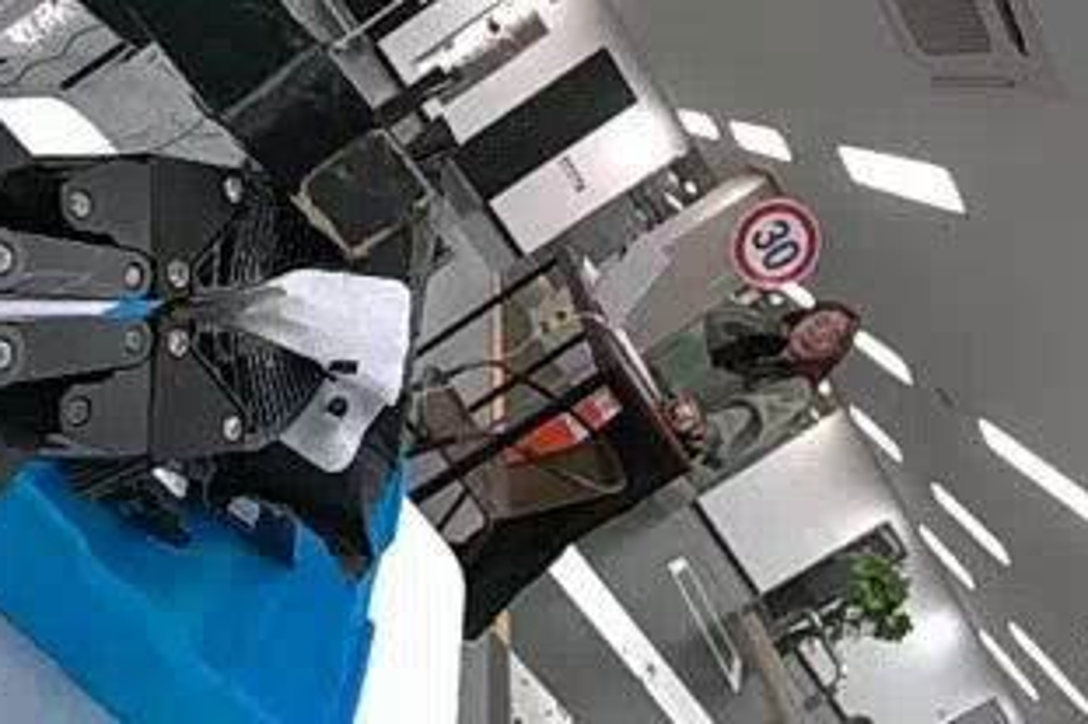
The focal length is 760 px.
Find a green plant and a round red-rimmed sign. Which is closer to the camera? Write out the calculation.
Green plant: at (869, 613), depth ≈ 700.6 cm
Round red-rimmed sign: at (778, 236), depth ≈ 392.0 cm
Compare the depths: 392.0 < 700.6
Closer to the camera: round red-rimmed sign
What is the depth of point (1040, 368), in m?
3.980
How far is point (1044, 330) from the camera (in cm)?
372.8
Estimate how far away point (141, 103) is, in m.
2.717
